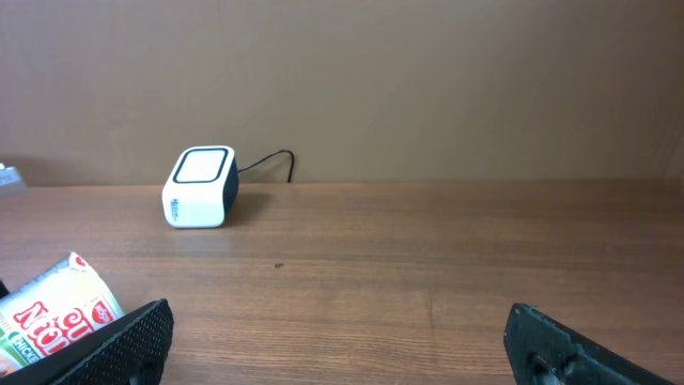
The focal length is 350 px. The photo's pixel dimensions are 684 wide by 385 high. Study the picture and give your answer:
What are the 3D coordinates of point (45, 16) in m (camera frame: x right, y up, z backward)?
(-0.472, 0.281, -0.553)

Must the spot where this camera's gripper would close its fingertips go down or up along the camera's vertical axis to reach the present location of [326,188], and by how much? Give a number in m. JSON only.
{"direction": "up", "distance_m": 0.039}

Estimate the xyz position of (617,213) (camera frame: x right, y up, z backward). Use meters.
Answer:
(0.402, -0.032, -0.496)

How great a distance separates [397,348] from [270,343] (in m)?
0.114

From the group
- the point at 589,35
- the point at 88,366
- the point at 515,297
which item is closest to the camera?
the point at 88,366

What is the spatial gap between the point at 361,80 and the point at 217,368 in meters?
0.445

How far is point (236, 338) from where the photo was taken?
1.054 ft

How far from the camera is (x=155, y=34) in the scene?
552mm

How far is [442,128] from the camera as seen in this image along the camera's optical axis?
1.916 feet

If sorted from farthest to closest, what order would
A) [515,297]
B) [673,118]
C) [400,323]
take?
[673,118] > [515,297] > [400,323]

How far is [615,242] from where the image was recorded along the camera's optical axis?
43.3 cm

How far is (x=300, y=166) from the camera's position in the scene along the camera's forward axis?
0.634m

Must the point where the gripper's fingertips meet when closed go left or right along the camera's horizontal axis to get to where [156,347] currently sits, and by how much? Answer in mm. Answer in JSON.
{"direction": "left", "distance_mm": 46}

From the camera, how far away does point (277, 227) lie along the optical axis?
50.3cm

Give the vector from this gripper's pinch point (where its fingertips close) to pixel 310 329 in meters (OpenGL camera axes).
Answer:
(-0.027, -0.097, -0.234)

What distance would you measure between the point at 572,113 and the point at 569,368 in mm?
611

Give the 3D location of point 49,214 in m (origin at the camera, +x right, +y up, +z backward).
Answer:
(-0.482, -0.039, -0.572)

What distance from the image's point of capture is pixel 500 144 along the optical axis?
1.931 feet

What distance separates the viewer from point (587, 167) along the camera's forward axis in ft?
1.948

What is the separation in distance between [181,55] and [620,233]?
69.4 centimetres

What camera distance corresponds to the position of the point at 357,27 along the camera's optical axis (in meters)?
0.525

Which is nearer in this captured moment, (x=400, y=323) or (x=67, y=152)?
(x=400, y=323)

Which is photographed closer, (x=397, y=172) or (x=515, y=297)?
(x=515, y=297)

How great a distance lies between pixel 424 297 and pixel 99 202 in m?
0.570

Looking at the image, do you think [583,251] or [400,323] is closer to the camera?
[400,323]

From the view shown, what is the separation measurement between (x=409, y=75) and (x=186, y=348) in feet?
1.559

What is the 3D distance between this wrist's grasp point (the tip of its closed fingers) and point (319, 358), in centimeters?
23.2
